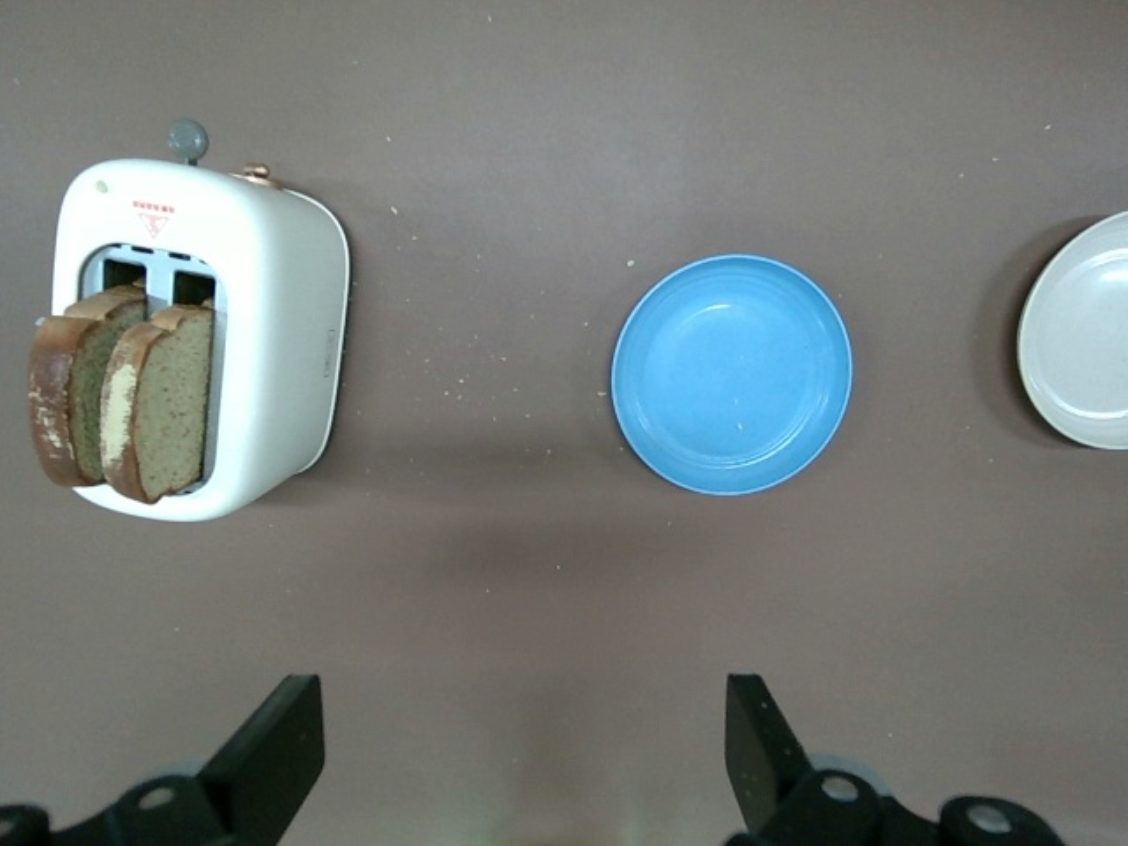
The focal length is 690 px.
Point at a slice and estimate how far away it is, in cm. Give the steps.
Location: (159, 374)
Edges: (147, 503), (161, 313)
Span in pixels = sqrt((161 - 147)^2 + (503 - 313)^2) = 191 px
Actual span: about 10.6 cm
Distance = focal length * actual span / span in pixels = 690 * 10.6 / 191 = 38.3 cm
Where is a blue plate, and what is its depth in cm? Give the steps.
Location: (734, 369)
Edges: (612, 375), (850, 375)
Span in pixels = 850 - 612 = 238 px
Actual span: about 19.8 cm
Distance = focal length * actual span / span in pixels = 690 * 19.8 / 238 = 57.4 cm
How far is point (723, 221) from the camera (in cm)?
55.7
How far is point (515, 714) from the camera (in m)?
0.650
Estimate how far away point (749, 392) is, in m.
0.581
